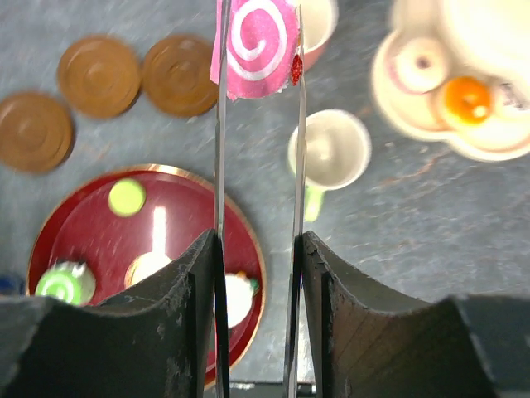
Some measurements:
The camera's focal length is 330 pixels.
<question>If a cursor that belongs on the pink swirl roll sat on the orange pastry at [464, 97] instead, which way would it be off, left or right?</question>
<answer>right</answer>
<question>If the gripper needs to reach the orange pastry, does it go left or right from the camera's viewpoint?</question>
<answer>right</answer>
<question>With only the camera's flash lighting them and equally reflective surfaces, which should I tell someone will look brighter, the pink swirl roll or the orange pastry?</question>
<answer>the pink swirl roll</answer>
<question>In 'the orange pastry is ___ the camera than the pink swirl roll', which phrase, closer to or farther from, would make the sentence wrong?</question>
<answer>closer to</answer>
